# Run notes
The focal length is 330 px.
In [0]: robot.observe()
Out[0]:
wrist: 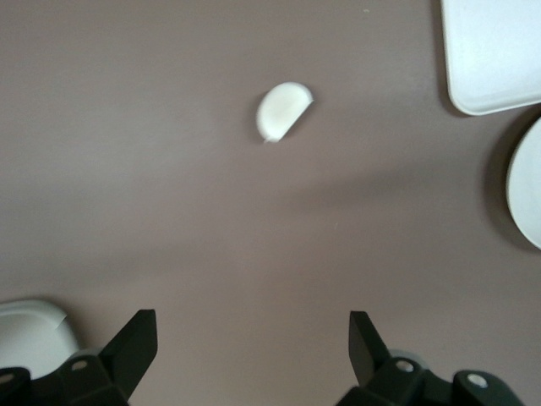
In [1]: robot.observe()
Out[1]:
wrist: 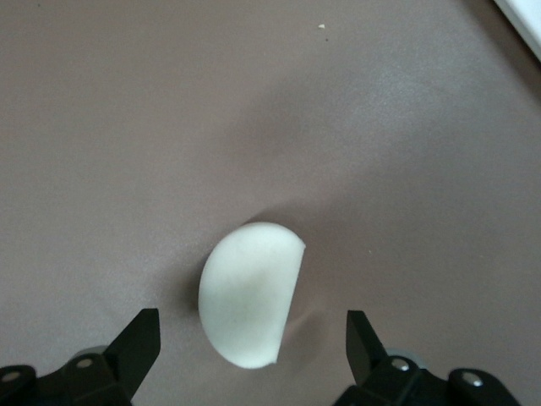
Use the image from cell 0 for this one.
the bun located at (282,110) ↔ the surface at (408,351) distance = 364 mm.
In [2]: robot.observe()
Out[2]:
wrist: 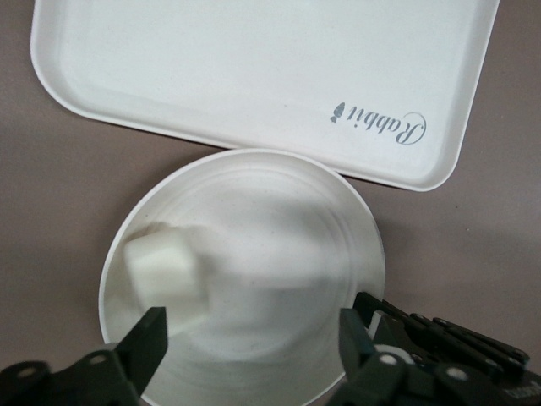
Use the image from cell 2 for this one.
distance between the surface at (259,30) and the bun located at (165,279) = 177 mm.
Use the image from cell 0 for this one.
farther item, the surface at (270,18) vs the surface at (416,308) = The surface at (416,308).
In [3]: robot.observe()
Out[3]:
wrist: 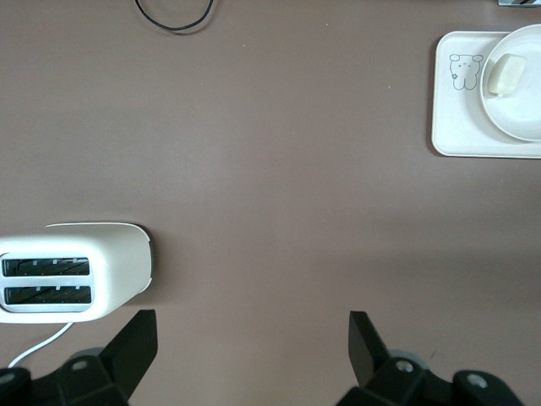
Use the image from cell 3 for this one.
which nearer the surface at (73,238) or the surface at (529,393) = The surface at (73,238).
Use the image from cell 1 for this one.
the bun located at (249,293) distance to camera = 146 mm.
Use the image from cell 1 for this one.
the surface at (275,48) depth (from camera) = 177 mm.
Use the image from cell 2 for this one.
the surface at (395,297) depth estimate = 290 mm.
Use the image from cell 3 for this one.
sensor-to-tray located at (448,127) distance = 596 mm.
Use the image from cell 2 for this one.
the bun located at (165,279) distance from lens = 215 mm.
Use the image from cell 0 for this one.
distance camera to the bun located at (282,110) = 345 mm.
